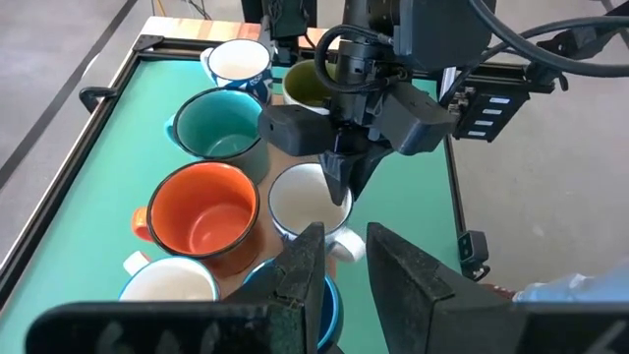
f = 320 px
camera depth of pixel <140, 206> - 57.7 centimeters.
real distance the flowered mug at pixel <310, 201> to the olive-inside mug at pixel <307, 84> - 21.9 centimeters.
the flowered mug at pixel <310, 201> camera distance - 34.0 centimeters.
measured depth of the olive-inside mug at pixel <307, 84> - 48.1 centimeters.
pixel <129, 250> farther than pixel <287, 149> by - 29.0 centimeters.
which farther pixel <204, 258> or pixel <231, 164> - Pixel <231, 164>.
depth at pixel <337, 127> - 27.9 centimeters.
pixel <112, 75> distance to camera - 194.0 centimeters.
